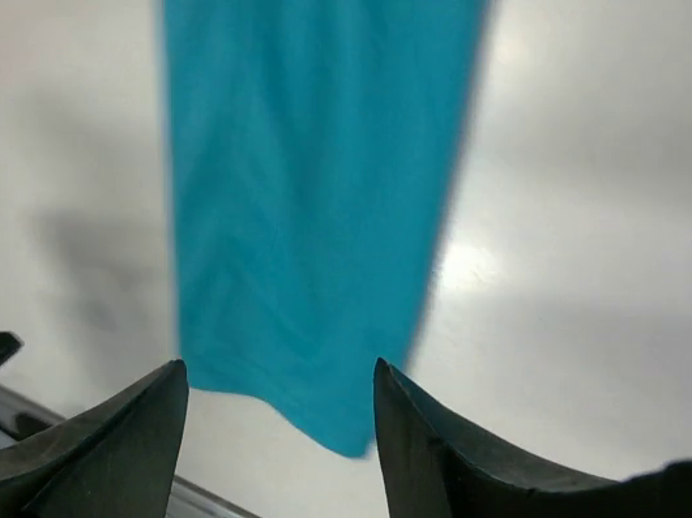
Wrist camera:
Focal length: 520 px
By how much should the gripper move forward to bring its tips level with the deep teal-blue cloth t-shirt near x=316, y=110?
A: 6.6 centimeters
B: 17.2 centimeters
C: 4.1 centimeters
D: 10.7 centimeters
B: 17.2 centimeters
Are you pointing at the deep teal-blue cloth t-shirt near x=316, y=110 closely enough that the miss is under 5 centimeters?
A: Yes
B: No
A: Yes
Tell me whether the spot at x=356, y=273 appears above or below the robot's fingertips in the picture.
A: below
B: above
B: above
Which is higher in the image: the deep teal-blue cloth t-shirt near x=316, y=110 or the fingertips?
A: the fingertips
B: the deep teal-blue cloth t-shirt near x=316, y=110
B: the deep teal-blue cloth t-shirt near x=316, y=110
